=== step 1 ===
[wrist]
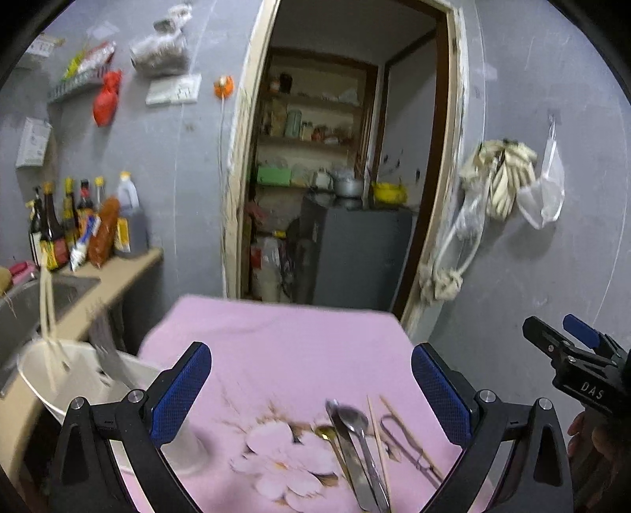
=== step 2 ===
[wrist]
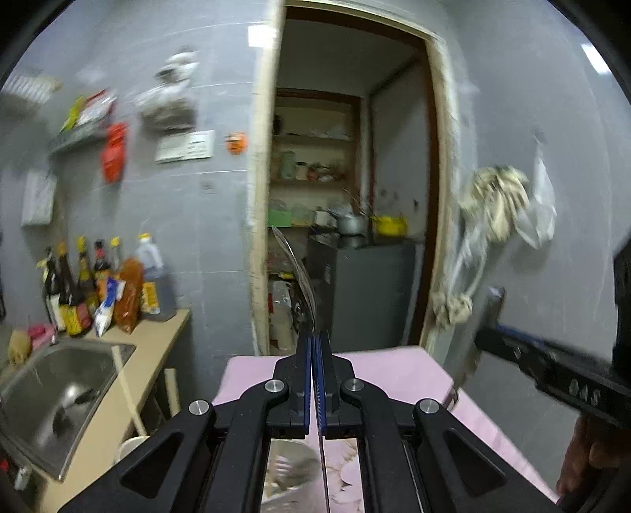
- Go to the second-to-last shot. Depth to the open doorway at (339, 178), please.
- 134.5 centimeters
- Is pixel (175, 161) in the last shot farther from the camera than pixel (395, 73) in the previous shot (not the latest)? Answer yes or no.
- no
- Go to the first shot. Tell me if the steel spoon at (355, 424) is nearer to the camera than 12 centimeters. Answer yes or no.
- no
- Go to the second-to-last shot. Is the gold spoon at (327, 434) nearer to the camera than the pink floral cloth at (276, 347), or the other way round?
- the gold spoon
